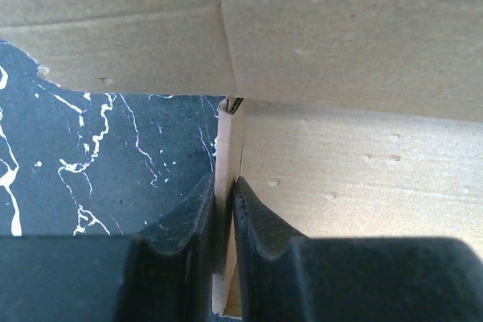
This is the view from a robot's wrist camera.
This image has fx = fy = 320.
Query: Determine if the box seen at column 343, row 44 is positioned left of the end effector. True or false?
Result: False.
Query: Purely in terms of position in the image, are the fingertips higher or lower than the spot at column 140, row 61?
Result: Lower.
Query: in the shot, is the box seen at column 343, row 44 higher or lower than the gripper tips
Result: Higher.
